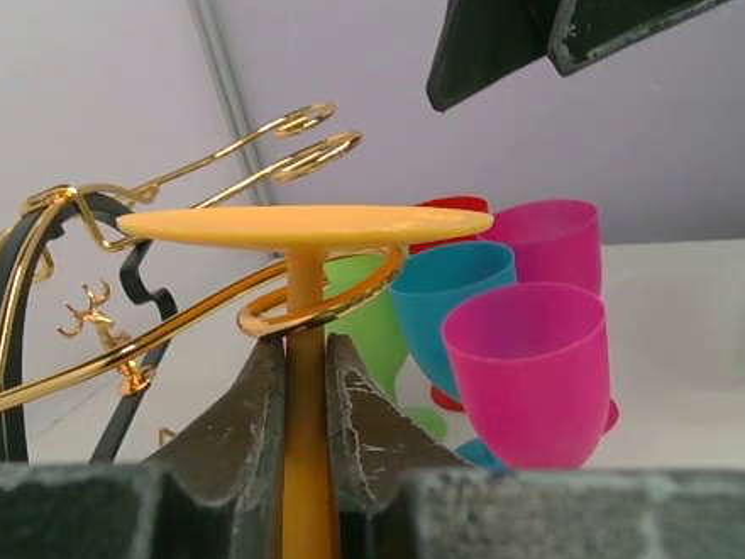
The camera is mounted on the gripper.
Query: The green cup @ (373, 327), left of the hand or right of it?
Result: Right, as far as I can tell.
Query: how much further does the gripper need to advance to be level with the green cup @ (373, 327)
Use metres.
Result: Something like 0.191 m.
